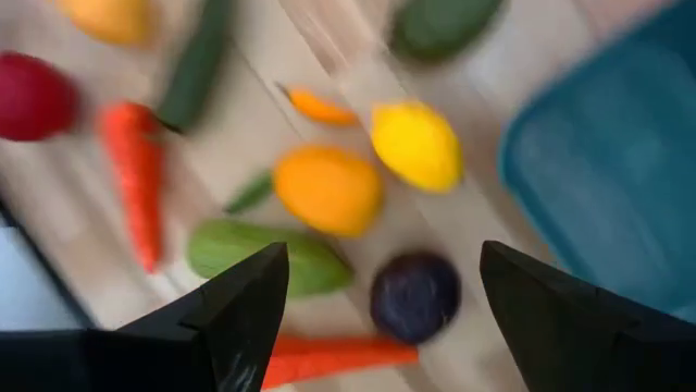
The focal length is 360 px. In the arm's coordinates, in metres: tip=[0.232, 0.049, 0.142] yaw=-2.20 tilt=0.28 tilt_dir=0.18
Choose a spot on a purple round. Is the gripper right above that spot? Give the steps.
Purple round: pixel (414, 296)
Going straight down, the gripper lands at: (410, 189)
Error right in the image ≈ 0.005 m
Error up in the image ≈ -0.062 m
Image right, in the arm's axes = (cos(yaw), sin(yaw)) = (cos(-2.20), sin(-2.20)) = (-0.589, -0.808)
Image up, in the arm's axes = (-sin(yaw), cos(yaw)) = (0.808, -0.589)
Move = error right · image right + error up · image up = 0.005 · (-0.589, -0.808) + (-0.062) · (0.808, -0.589) = (-0.053, 0.032) m
Goal = tip + move = (0.232, 0.049) + (-0.053, 0.032) = (0.179, 0.081) m
Length of the move = √((-0.053)² + 0.032²) = 0.062 m
Lined up (within 0.02 m)? 0.062 ≥ 0.02, so no
